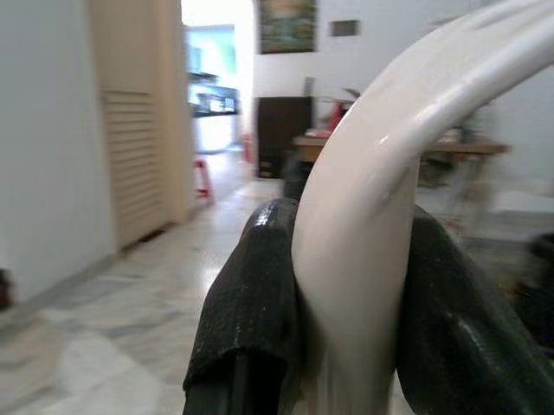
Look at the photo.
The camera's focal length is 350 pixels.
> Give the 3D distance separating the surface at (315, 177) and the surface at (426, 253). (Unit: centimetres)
2.4
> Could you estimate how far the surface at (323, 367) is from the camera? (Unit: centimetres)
6.5
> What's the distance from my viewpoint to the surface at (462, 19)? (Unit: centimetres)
6.3
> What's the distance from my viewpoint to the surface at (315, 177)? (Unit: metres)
0.062
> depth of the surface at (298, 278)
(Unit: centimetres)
6.1
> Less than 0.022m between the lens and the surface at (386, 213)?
No.
